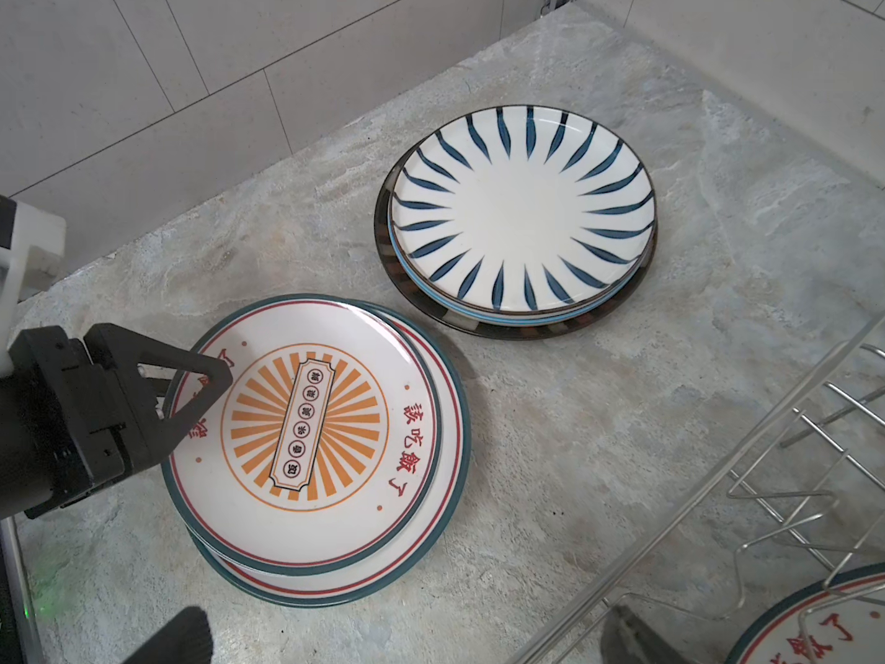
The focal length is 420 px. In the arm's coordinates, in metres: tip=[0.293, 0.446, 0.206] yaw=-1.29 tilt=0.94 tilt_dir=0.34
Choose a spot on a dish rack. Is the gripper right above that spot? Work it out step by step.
Dish rack: pixel (848, 471)
Spot straight below the gripper: (424, 621)
Offset right in the image: about 0.278 m
Offset up in the image: about 0.083 m
Image right, in the arm's axes = (cos(yaw), sin(yaw)) = (cos(-1.29), sin(-1.29)) = (0.277, -0.961)
Image up, in the arm's axes = (-sin(yaw), cos(yaw)) = (0.961, 0.277)
Move = offset right * image right + offset up * image up = 0.278 * (0.277, -0.961) + 0.083 * (0.961, 0.277) = (0.157, -0.244) m
Goal = tip + move = (0.293, 0.446) + (0.157, -0.244) = (0.450, 0.202) m
Length of the move = sqrt(0.157^2 + (-0.244)^2) = 0.290 m
Lined up (within 0.02 m)? 0.290 >= 0.02, so no
